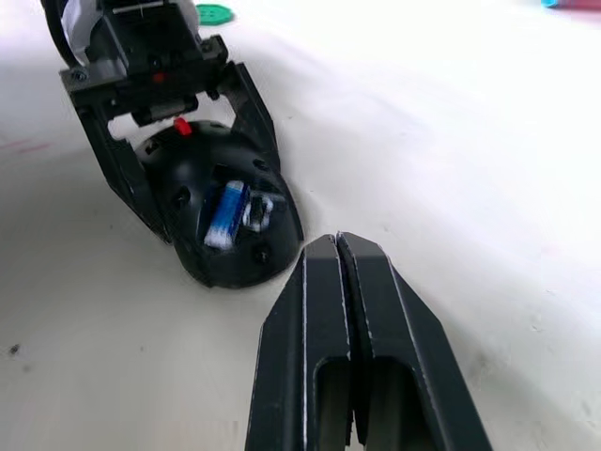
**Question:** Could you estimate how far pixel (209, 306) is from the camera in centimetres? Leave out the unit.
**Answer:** 15.1

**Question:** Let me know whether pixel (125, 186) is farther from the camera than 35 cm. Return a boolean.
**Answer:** false

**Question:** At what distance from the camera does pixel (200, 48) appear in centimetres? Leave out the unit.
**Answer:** 17.9

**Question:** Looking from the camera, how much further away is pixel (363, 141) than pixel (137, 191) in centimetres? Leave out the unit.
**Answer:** 6.9

